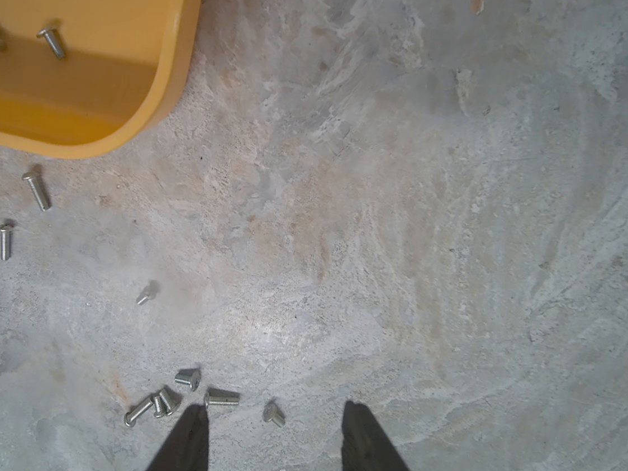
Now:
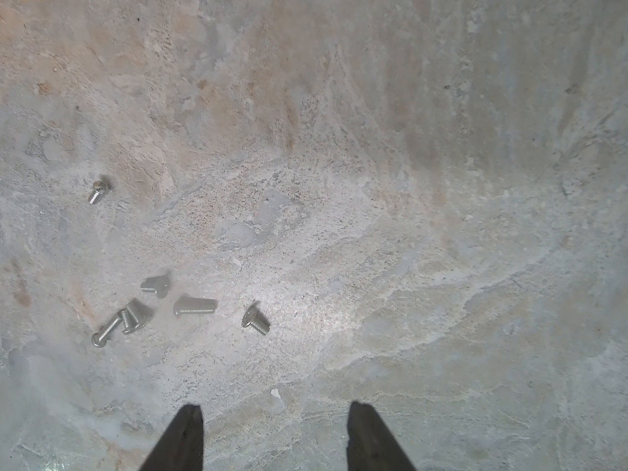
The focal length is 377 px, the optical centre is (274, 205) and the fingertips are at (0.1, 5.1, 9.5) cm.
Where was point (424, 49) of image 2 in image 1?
[437, 219]
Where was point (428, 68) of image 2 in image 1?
[438, 233]
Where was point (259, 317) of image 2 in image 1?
[276, 410]
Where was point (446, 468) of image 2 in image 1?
out of view
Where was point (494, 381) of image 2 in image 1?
out of view
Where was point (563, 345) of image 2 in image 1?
[517, 451]
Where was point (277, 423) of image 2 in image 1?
out of view
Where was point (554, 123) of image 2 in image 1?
[528, 287]
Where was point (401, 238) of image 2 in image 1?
[402, 360]
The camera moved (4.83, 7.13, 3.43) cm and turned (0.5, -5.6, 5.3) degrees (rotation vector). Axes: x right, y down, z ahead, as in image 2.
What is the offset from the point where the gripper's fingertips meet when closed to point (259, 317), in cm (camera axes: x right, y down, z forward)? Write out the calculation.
Same point in image 1: (276, 410)
Lens distortion: small, but non-square pixels can throw off triangulation
Depth ~ 22.2 cm
Right of the camera ~ -0.9 cm
Down from the camera ~ 6.1 cm
Offset = (right, down, depth) - fingertips = (-0.9, 6.1, 22.2) - (0.1, 5.1, 9.5) = (-1.0, 1.0, 12.7) cm
If I closed now, would that point be between the fingertips? no
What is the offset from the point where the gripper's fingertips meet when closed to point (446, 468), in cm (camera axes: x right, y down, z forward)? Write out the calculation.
Same point in image 1: out of view, so can't triangulate
Depth ~ 22.4 cm
Right of the camera ~ 10.3 cm
Down from the camera ~ 14.5 cm
Offset = (right, down, depth) - fingertips = (10.3, 14.5, 22.4) - (0.1, 5.1, 9.5) = (10.2, 9.4, 12.9) cm
If I closed now, would that point be between the fingertips? no
